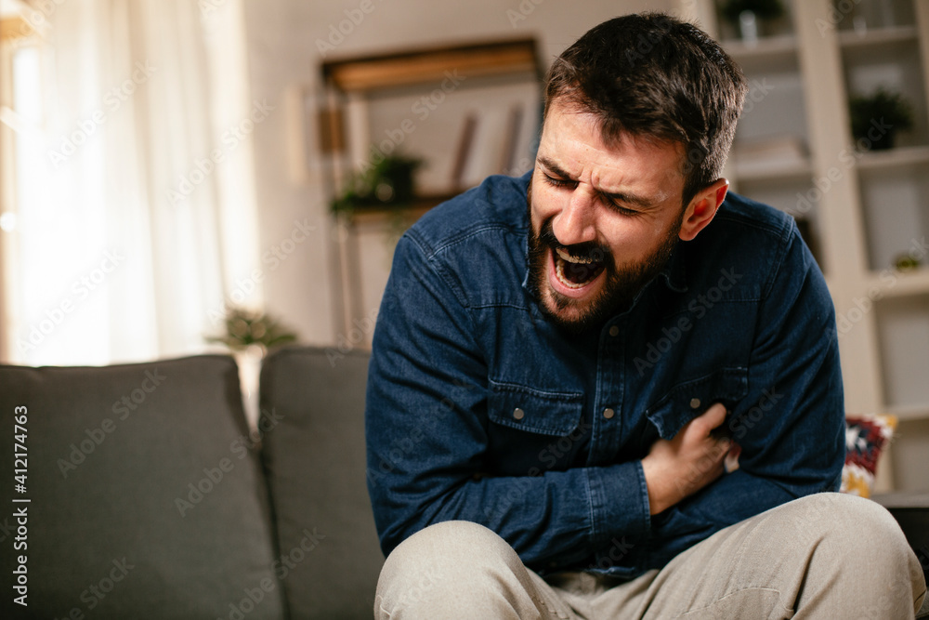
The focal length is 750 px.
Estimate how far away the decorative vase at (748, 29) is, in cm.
281.4
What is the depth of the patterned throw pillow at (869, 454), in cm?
146.0
